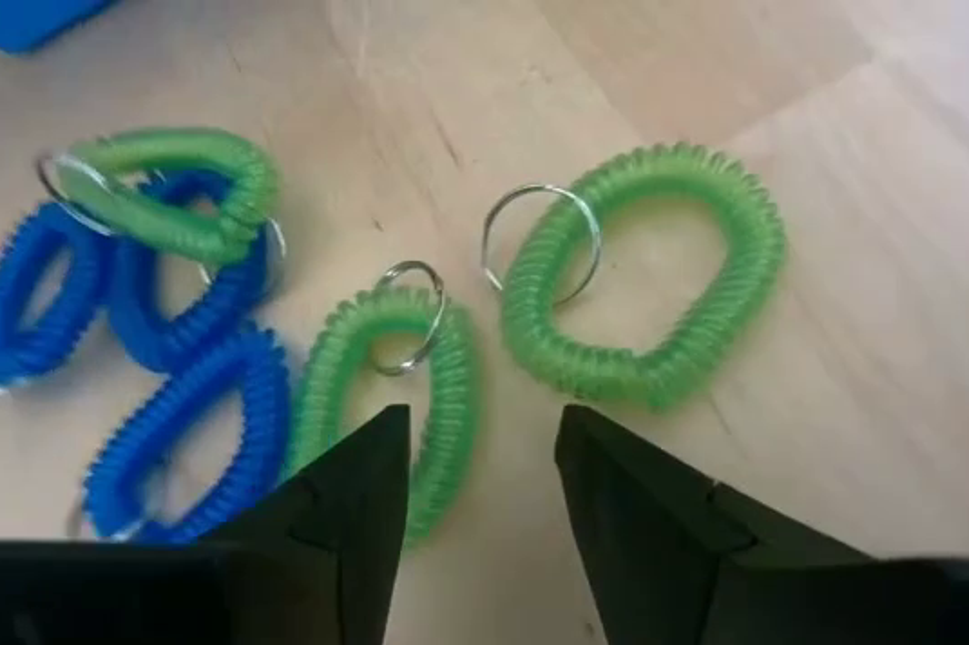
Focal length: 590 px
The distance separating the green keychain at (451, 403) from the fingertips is 1 cm.
